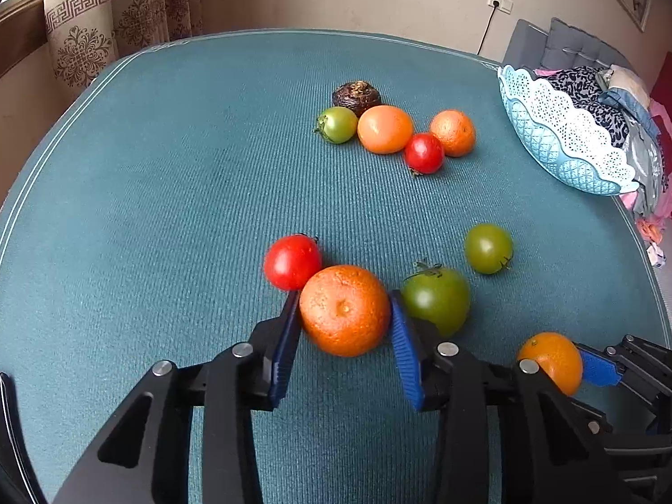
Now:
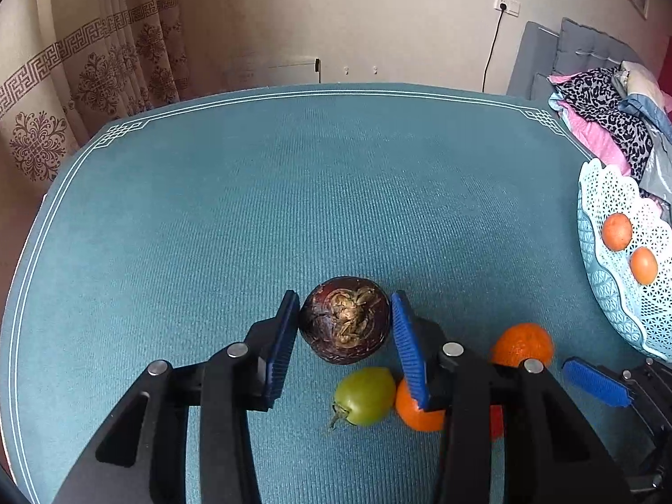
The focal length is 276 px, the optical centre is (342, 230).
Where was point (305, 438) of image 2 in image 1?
[290, 152]
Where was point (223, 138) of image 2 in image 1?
[252, 45]
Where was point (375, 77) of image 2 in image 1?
hidden
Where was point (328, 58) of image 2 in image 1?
hidden
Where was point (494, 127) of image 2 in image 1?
[452, 63]
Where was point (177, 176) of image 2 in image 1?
[219, 57]
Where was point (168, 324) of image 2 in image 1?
[206, 106]
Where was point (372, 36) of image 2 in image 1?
[372, 19]
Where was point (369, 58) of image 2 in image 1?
hidden
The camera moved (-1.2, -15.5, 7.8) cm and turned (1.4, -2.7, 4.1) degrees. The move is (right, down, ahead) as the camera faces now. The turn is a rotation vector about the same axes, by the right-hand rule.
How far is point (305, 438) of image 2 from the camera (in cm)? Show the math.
In image 1: (290, 152)
Lens distortion: too large to triangulate
Depth: about 11.1 cm
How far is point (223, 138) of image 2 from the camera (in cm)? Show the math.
In image 1: (252, 45)
Lens distortion: too large to triangulate
Depth: about 25.0 cm
